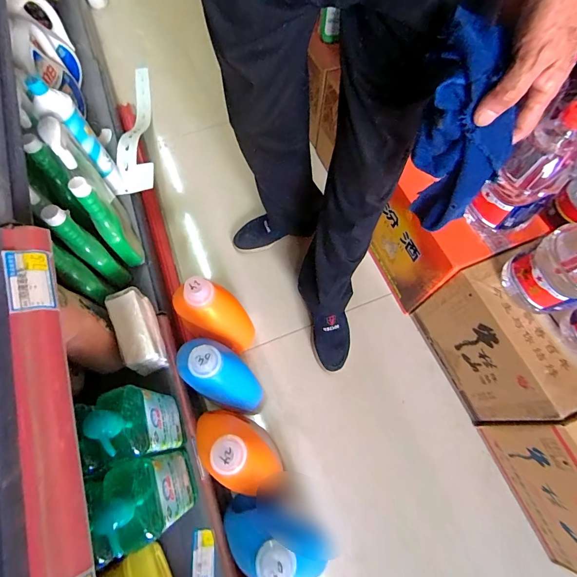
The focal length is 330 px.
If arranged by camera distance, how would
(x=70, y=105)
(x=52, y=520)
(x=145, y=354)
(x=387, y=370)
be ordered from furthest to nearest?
(x=387, y=370)
(x=70, y=105)
(x=145, y=354)
(x=52, y=520)

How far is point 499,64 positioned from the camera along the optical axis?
0.280m

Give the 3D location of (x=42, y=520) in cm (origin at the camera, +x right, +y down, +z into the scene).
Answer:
(-19.7, 18.5, 26.5)

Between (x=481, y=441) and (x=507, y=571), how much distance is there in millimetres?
244

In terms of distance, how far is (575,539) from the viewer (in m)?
0.576

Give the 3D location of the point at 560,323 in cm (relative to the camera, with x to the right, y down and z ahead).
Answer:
(49.9, 6.5, 60.8)

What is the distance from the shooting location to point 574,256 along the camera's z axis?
0.609m

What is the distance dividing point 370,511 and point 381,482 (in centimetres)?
6.6

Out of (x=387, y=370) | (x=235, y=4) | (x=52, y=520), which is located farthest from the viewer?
(x=387, y=370)

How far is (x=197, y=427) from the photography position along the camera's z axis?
0.628m

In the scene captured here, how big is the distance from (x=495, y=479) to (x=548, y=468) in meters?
0.185

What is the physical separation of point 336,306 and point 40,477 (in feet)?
2.121

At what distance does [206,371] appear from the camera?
1.840ft

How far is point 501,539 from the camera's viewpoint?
0.703 m

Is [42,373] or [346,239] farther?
[346,239]

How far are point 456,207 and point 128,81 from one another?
2.718 metres

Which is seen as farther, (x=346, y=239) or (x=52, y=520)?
(x=346, y=239)

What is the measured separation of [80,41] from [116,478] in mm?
1266

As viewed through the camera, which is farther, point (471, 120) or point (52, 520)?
point (471, 120)

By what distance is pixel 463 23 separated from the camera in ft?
0.964

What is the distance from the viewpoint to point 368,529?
0.736 meters

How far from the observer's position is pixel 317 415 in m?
0.825

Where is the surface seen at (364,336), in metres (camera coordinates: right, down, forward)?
(0.209, 0.131, 0.916)
